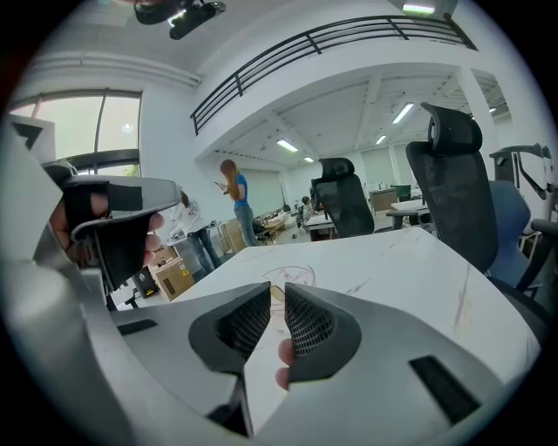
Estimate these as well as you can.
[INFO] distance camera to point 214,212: 288.6 cm.
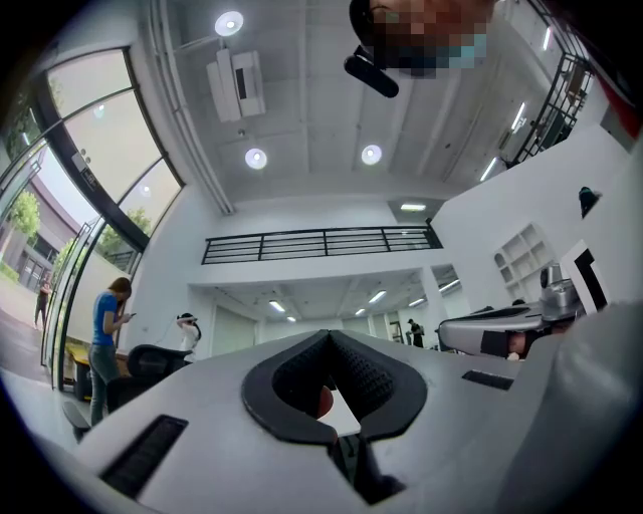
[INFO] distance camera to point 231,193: 403.2 cm.
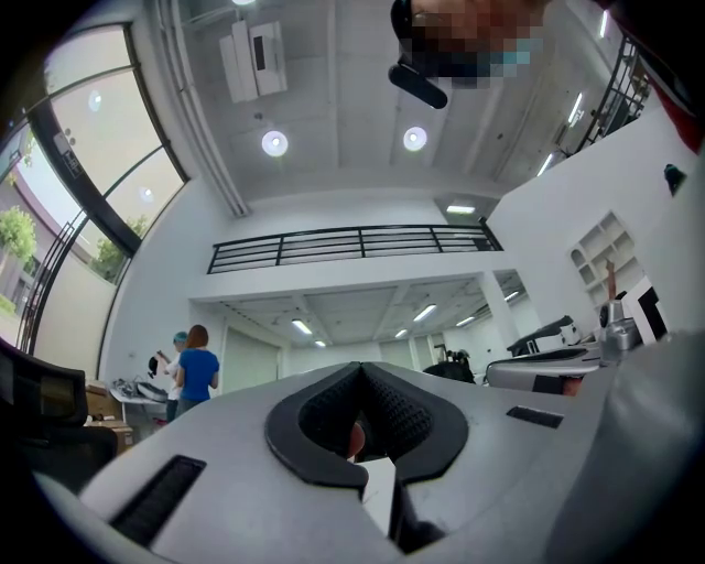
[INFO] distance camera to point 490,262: 258.4 cm.
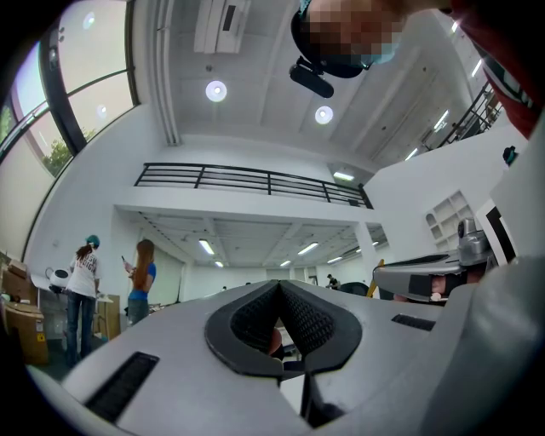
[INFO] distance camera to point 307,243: 434.9 cm.
